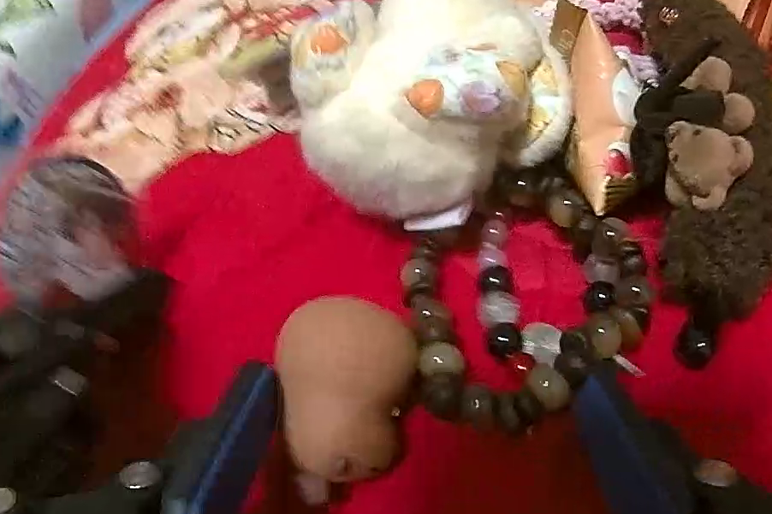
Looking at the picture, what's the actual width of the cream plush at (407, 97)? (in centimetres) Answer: Approximately 7.1cm
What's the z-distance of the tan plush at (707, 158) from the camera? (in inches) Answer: Approximately 4.0in
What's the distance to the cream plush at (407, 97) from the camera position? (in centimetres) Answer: Approximately 11.7cm
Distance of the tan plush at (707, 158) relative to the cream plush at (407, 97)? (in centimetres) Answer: Approximately 6.8cm
